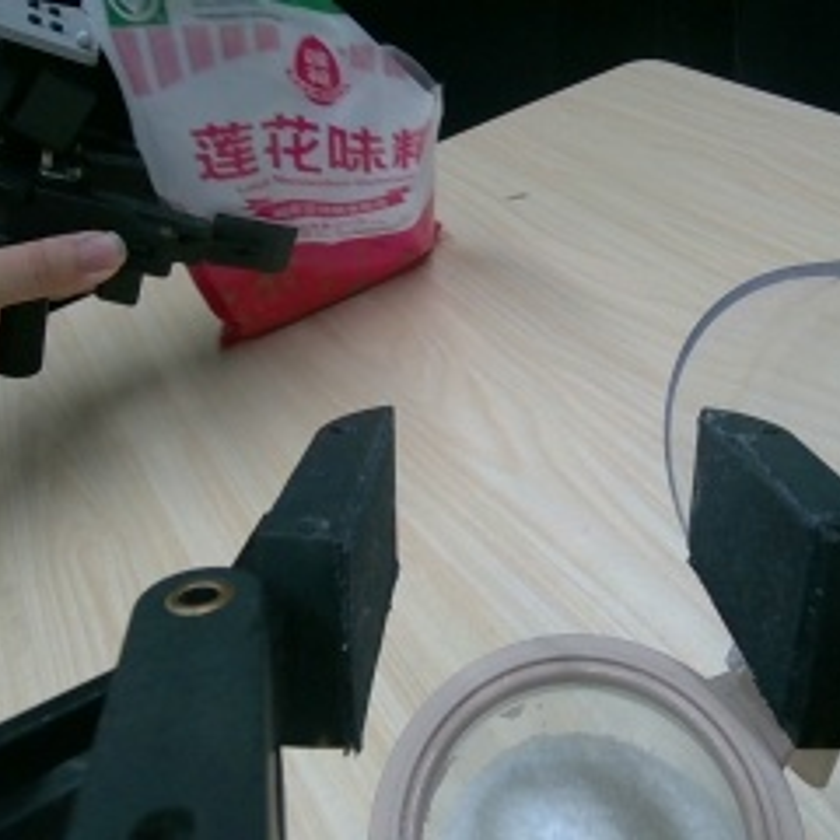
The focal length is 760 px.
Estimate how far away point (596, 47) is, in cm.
139.0
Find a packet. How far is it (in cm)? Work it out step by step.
Location: (285, 113)
Edge pixels: (151, 179), (420, 71)
Apparent size = √((420 - 151)² + (179 - 71)²) = 290 px
Real size ≈ 13.2 cm
Distance from the camera = focal length × real size / apparent size = 760 × 13.2 / 290 = 34.6 cm
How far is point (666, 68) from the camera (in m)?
0.61
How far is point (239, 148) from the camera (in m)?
0.32
